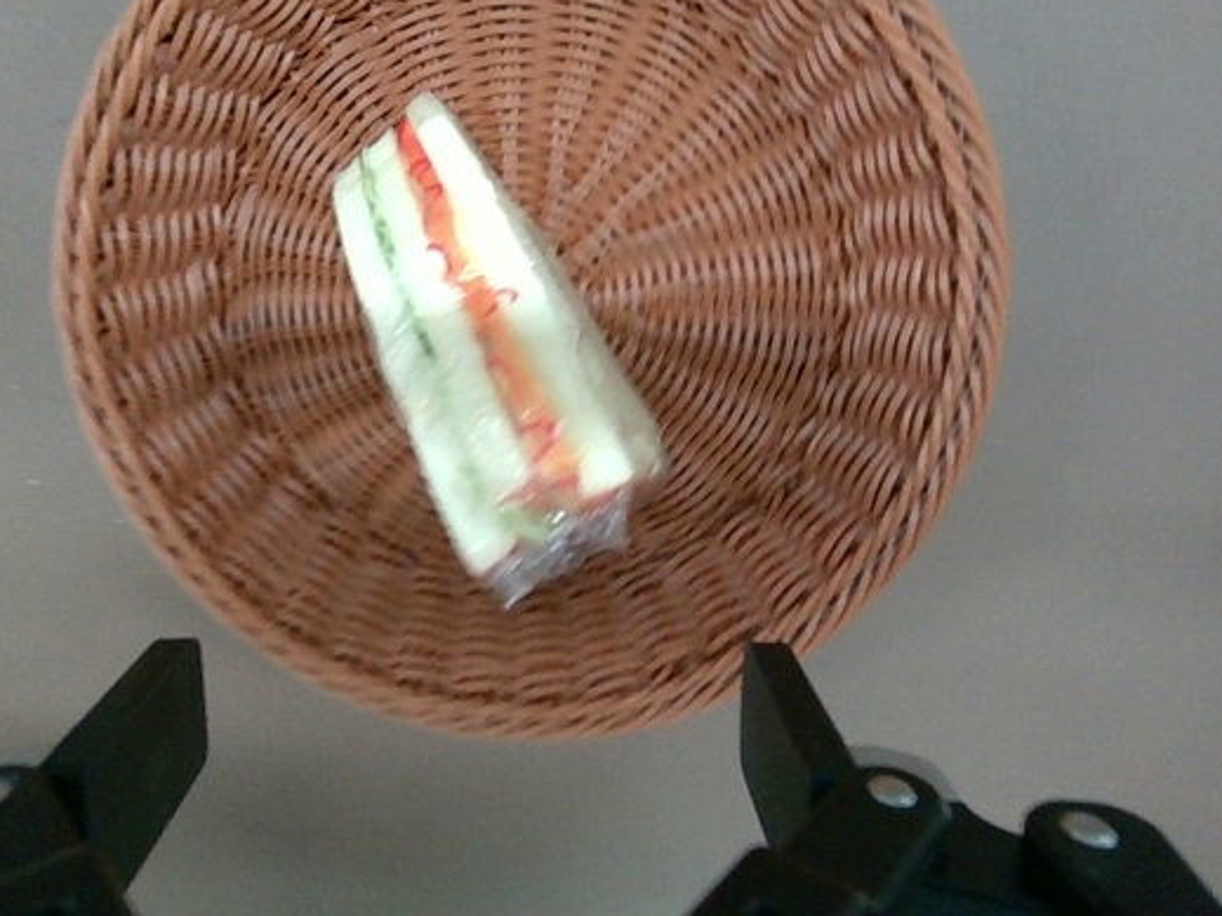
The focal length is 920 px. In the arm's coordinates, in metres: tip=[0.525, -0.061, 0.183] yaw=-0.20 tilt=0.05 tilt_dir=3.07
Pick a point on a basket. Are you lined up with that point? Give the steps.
Basket: pixel (825, 142)
Where the gripper would land: (505, 548)
Offset right in the picture ≈ 0.098 m
Offset up in the picture ≈ 0.099 m
Picture right, in the arm's axes = (cos(yaw), sin(yaw)) = (cos(-0.20), sin(-0.20)) = (0.980, -0.199)
Picture up, in the arm's axes = (-sin(yaw), cos(yaw)) = (0.199, 0.980)
Move = offset right × picture right + offset up × picture up = 0.098 × (0.980, -0.199) + 0.099 × (0.199, 0.980) = (0.116, 0.078) m
New position = tip + move = (0.525, -0.061) + (0.116, 0.078) = (0.641, 0.017) m
Length of the move = √(0.116² + 0.078²) = 0.140 m
Lined up (within 0.02 m)? 0.140 ≥ 0.02, so no
